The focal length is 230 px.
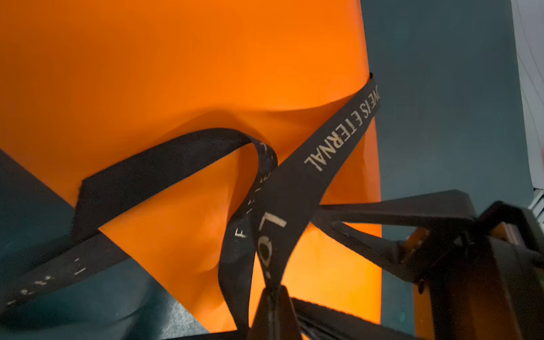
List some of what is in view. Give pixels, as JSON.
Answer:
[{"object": "black ribbon", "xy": [335, 142]}]

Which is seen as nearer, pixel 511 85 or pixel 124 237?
pixel 124 237

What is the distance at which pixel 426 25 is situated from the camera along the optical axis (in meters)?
0.287

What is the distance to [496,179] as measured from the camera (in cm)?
38.9

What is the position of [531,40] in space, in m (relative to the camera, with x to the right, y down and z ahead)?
(0.453, -0.210, 0.397)

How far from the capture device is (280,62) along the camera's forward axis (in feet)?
0.480

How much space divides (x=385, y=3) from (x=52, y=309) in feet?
1.253

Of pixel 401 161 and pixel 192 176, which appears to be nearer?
pixel 192 176

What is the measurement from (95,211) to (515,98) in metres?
0.626

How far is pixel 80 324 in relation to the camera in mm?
147

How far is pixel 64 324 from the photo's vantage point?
0.144m

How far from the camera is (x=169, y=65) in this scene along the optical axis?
12.9 cm

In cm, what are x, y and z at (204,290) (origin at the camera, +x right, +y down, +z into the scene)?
(-5.0, 8.4, 16.9)

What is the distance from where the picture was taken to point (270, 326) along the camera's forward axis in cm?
7.1

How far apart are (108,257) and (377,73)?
0.291 metres

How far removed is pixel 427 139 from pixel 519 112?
290mm

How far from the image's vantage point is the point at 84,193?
13.9 centimetres

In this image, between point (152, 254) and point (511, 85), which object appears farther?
point (511, 85)
